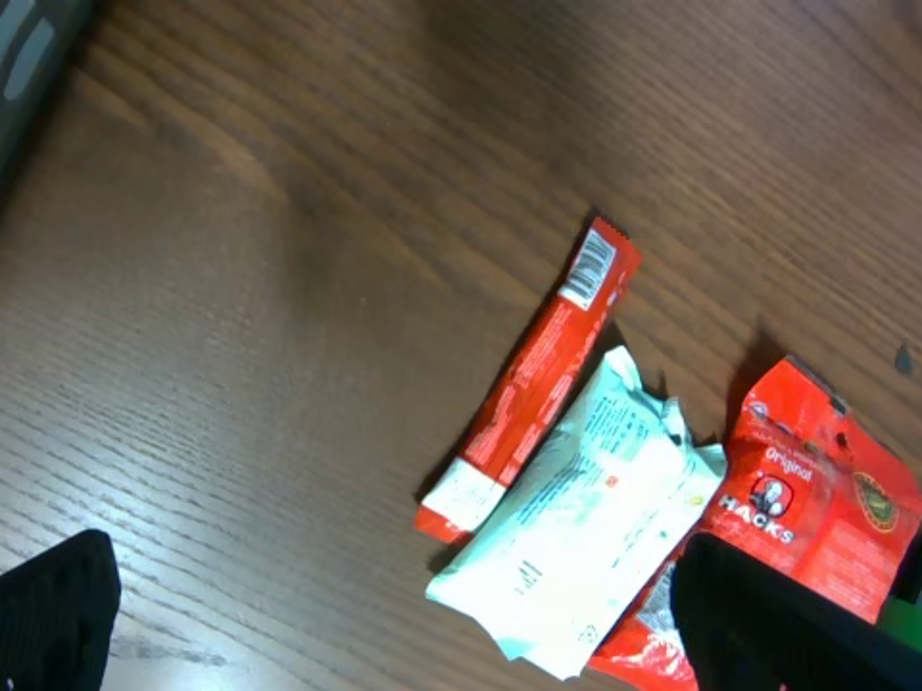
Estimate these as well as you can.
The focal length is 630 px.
(1) State the distance between the gripper fingertips and the red snack pouch at (533, 386).
a. 18.4 cm
b. 30.2 cm
c. 6.9 cm
d. 11.2 cm
Solution: a. 18.4 cm
